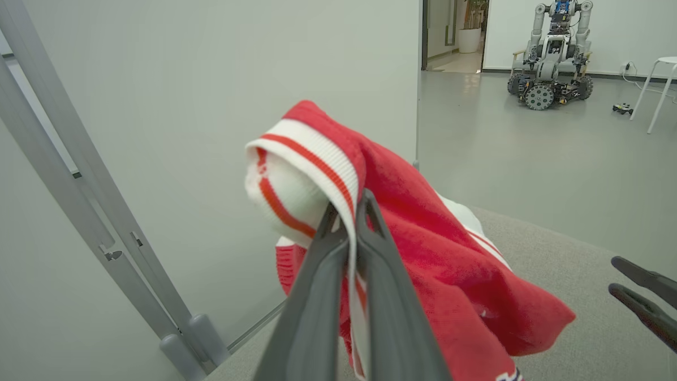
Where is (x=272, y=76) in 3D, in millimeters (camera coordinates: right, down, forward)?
(-147, -254, 605)

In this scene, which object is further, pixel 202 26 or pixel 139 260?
pixel 139 260

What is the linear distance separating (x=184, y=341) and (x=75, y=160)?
0.459 meters

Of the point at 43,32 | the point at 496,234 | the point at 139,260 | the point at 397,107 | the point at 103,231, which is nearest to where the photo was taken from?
the point at 43,32

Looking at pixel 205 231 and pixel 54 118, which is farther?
pixel 205 231

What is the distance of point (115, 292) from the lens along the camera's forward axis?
20.20 inches

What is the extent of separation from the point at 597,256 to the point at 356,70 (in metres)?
0.709

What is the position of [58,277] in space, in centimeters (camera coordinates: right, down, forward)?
(-46.3, 14.4, 44.4)

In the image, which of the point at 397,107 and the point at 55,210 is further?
the point at 397,107

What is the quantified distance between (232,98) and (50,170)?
311mm

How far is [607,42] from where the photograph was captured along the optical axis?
2649 mm

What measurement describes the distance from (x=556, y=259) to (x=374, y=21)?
746 mm

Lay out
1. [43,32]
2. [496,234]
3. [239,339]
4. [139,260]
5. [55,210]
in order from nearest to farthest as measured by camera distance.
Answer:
[43,32] → [55,210] → [139,260] → [496,234] → [239,339]

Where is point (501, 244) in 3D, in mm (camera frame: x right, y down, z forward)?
(341, 114, 573)

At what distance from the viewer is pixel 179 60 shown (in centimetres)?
47.5

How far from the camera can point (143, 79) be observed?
1.468 feet

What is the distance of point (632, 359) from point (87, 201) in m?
0.856

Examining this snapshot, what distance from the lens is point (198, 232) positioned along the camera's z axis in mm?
594

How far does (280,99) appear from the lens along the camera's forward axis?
636 millimetres

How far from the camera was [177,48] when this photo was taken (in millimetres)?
467

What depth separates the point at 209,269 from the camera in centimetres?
64.0

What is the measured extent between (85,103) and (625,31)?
4168mm

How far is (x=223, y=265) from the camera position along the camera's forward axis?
66.2 cm
